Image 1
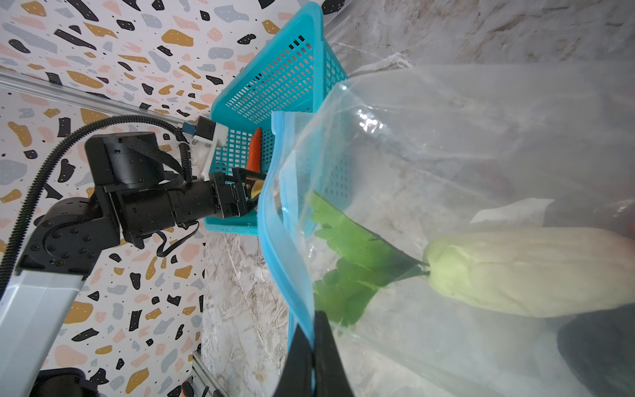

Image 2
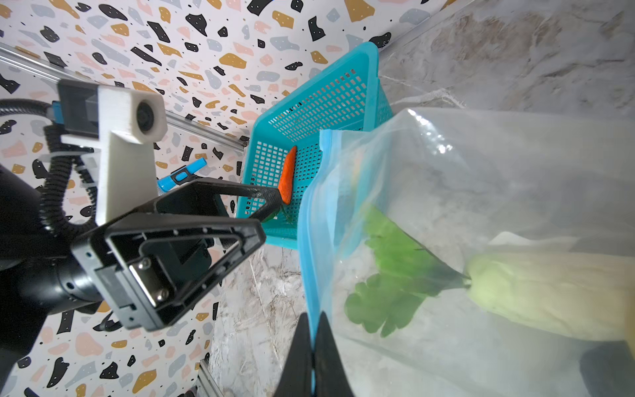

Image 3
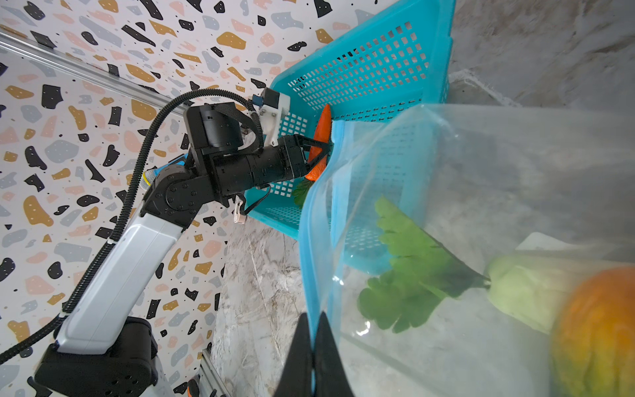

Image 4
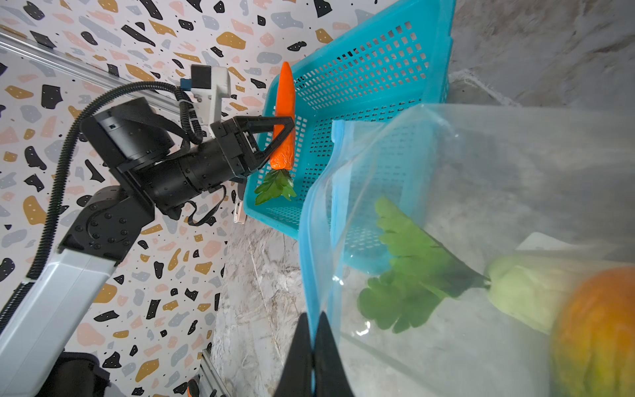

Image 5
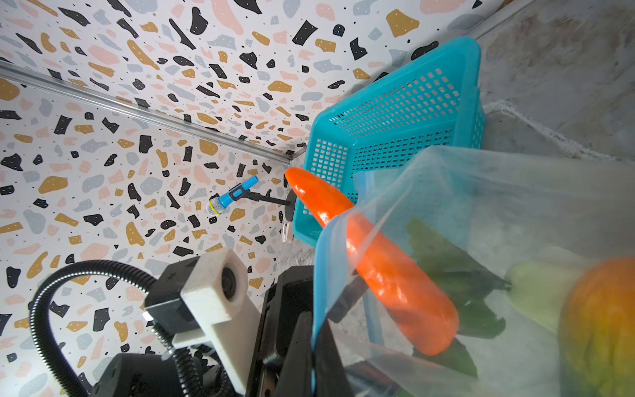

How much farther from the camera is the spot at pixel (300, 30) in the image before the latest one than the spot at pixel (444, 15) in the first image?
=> 7.0 inches
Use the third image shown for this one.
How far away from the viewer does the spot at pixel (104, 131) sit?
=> approximately 24.7 inches
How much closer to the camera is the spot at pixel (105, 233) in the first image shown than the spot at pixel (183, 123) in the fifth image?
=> 20.2 inches
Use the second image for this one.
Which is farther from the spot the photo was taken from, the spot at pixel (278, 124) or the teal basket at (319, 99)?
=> the spot at pixel (278, 124)
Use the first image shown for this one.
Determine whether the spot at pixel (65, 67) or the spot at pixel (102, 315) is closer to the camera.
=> the spot at pixel (65, 67)
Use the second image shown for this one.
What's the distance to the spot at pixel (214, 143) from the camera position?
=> approximately 33.0 inches
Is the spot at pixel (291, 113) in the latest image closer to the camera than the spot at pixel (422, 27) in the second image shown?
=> no
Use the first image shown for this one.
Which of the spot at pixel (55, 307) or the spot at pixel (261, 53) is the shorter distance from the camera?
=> the spot at pixel (55, 307)
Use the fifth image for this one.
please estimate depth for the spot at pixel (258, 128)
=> approximately 29.8 inches
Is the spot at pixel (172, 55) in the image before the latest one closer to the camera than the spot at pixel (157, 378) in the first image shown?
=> yes
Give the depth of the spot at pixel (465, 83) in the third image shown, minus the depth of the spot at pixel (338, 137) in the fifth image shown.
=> -9.9 inches
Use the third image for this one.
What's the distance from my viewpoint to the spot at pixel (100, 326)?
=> approximately 10.5 inches
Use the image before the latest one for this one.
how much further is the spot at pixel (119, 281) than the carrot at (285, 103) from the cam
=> approximately 11.9 inches
